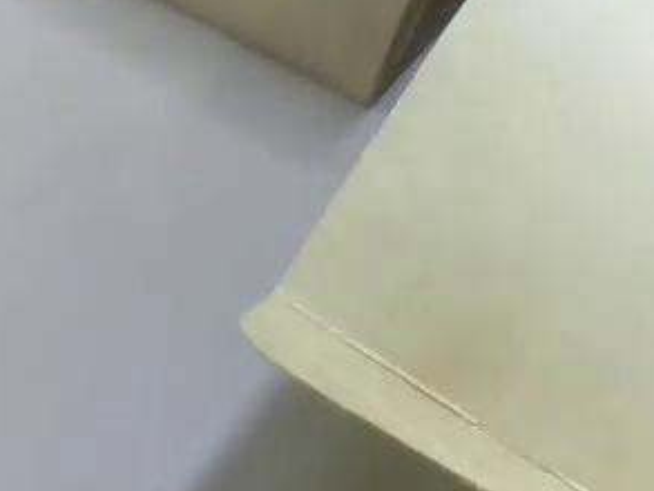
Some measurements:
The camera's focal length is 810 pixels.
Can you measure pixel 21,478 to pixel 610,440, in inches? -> Roughly 4.7 inches
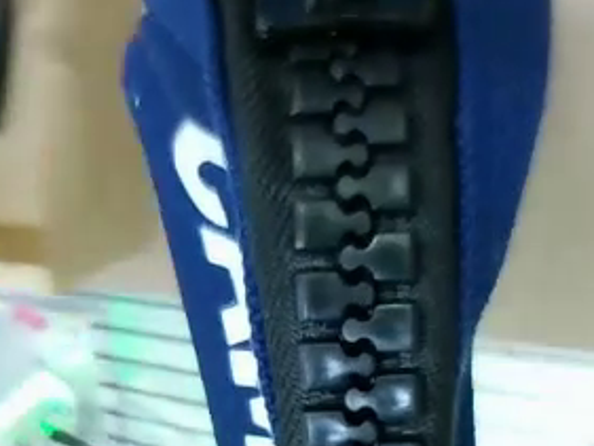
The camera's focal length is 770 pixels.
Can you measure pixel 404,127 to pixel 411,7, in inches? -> Roughly 0.5 inches
